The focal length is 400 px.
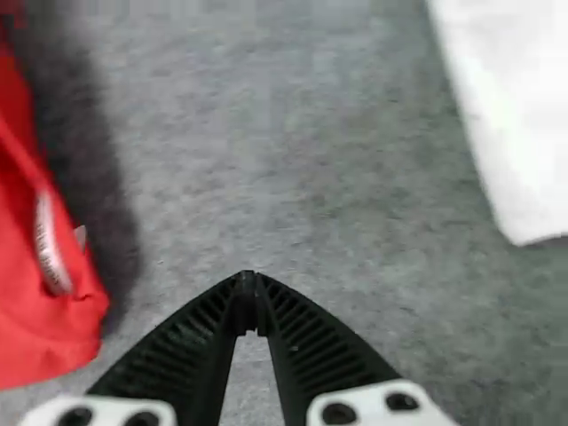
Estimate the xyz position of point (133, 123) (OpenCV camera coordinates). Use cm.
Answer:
(-5.9, -3.6, 16.9)

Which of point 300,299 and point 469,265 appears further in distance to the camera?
point 469,265

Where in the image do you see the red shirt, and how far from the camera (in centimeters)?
(35, 293), 15.5 centimeters

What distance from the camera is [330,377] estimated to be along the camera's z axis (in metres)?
0.084

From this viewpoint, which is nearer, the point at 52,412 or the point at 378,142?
the point at 52,412

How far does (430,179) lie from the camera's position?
0.164 metres

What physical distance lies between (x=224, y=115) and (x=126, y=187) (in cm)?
5.2

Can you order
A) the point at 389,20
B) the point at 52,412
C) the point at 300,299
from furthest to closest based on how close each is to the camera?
the point at 389,20 → the point at 300,299 → the point at 52,412

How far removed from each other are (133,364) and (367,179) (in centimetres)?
11.4

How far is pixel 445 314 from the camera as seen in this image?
17.0 centimetres

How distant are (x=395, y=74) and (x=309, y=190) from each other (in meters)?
0.057

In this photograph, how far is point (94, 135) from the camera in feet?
0.560

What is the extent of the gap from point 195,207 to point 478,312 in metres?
0.127

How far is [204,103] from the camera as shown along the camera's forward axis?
0.167 metres

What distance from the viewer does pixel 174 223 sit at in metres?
0.173

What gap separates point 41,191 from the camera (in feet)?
0.507

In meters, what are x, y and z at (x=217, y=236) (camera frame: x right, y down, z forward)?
(-0.024, 0.012, 0.172)

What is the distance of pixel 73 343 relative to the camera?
0.524 feet
